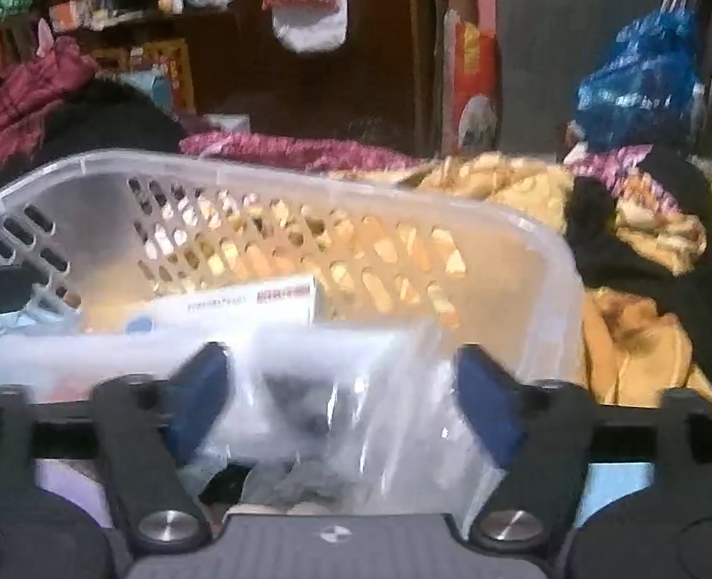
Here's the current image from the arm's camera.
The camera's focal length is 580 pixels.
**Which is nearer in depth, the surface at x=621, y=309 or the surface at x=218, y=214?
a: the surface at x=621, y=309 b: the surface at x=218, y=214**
b

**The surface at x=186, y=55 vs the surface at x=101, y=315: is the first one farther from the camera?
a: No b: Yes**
b

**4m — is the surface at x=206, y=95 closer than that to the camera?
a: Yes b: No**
a

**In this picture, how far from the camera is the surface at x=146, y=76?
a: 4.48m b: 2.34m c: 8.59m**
b

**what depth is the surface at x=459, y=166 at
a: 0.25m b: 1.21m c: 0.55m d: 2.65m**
b

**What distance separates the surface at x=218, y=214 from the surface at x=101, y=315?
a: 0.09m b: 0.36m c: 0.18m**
a

